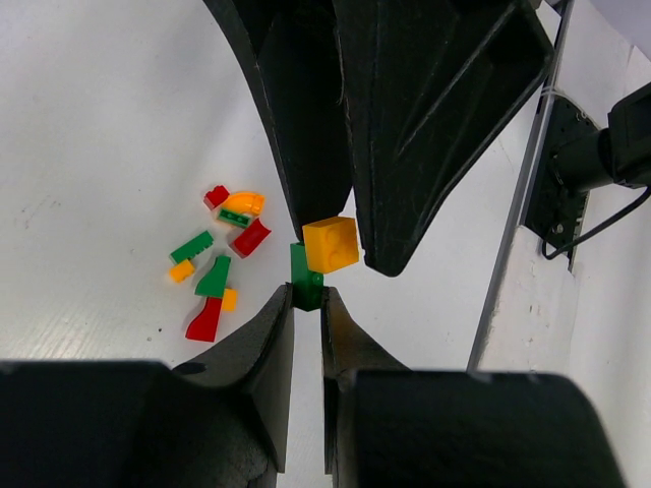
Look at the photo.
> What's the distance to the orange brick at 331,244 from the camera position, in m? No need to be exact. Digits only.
0.13
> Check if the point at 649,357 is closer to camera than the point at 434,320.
no
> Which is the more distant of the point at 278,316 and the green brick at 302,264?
green brick at 302,264
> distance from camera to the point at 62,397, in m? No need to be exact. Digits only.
0.03
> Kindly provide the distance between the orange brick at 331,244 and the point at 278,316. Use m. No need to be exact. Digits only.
0.03
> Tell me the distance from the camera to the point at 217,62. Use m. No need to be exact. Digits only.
0.34
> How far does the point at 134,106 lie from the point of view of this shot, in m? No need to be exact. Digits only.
0.30
